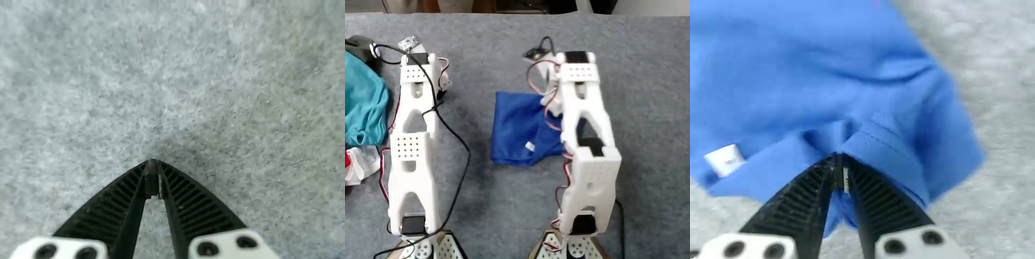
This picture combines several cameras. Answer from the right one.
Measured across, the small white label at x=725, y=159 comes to 2.0 cm.
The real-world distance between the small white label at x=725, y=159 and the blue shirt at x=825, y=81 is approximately 7.9 cm.
